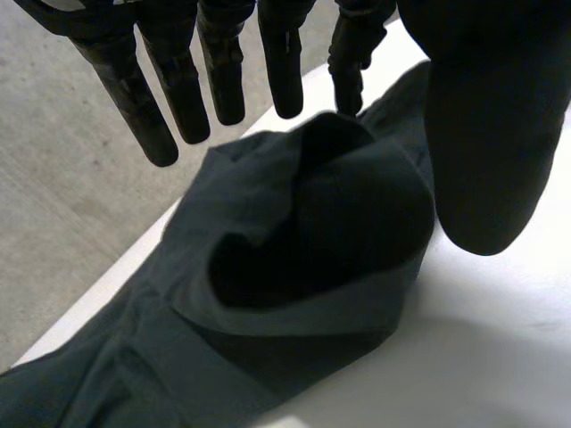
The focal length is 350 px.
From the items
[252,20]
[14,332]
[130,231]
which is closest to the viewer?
[14,332]

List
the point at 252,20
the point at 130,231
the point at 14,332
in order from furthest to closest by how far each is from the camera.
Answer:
1. the point at 252,20
2. the point at 130,231
3. the point at 14,332

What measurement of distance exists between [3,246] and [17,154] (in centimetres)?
15.0

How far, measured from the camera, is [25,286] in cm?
56.6

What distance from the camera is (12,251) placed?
55.7cm

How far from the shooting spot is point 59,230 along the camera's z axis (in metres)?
0.597

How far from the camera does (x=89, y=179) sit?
627 mm

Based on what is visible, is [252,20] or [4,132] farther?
[252,20]

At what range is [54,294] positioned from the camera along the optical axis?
0.590 m

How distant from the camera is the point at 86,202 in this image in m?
0.623

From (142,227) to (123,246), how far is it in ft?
0.160

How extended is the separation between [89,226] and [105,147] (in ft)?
0.484

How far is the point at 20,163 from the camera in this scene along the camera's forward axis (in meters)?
0.567

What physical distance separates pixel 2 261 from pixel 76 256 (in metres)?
0.102

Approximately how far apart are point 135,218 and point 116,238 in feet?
0.167

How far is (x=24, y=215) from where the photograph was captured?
1.865ft

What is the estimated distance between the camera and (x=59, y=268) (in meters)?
0.595

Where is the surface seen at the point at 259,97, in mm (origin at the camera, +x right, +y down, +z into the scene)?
(-67, -293, 856)

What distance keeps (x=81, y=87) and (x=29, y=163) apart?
0.162 m

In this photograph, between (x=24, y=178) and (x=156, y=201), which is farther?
(x=156, y=201)

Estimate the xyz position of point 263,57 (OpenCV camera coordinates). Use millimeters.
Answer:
(-57, -398, 868)

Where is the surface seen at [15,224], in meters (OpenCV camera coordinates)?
(-0.438, 0.012, 0.561)
